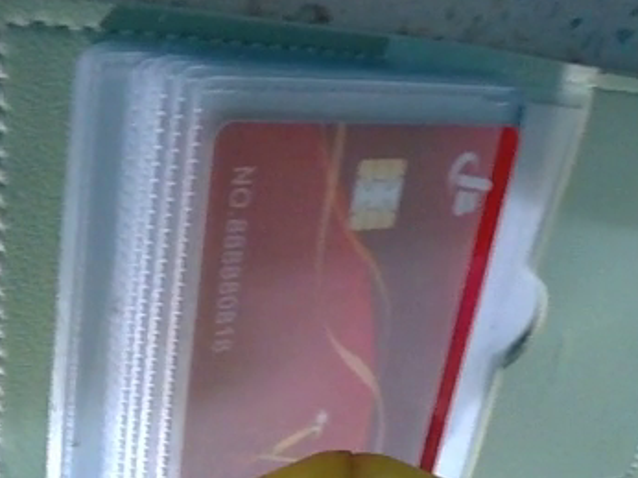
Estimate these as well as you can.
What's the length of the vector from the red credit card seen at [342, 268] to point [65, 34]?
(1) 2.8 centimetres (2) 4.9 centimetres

(2)

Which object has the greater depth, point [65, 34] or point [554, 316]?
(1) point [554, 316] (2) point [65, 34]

(1)

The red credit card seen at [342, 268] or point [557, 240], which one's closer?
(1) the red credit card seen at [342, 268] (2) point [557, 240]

(1)

